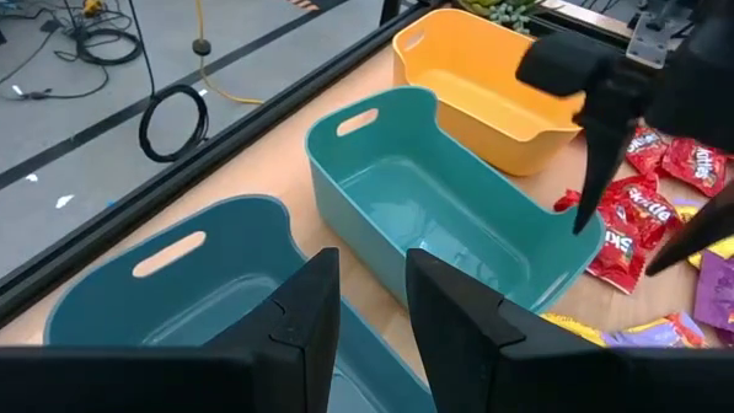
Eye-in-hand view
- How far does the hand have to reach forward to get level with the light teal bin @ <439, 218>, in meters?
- Still 0.236m.
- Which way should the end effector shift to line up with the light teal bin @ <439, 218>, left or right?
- For the light teal bin @ <439, 218>, it's right.
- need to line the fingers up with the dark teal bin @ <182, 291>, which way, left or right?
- The answer is left.
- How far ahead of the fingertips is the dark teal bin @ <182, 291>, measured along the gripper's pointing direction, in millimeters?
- Around 130mm forward.
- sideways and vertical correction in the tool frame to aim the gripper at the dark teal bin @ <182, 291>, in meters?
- You'd move 0.118m left and 0.095m down.
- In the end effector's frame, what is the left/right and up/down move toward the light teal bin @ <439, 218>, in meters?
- Go 0.075m right and 0.087m down.
